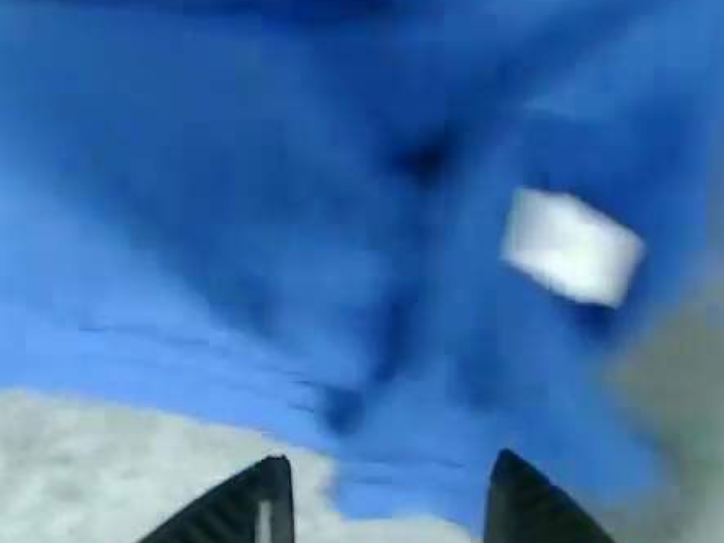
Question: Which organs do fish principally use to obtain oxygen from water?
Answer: Fish principally use their gills to obtain oxygen from water.

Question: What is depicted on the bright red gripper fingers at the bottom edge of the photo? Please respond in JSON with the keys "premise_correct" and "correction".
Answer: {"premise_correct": false, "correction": "The gripper fingers at the bottom edge are black, not bright red."}

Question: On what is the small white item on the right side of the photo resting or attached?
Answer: The small white item is on the blue fabric.

Question: Tell me the distance between the camera and the tag at [569, 246]. Round it.
Answer: The camera is 6 inches from the tag at [569, 246].

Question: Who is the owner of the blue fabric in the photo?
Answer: The photo does not show who owns the blue fabric, so I cannot tell.

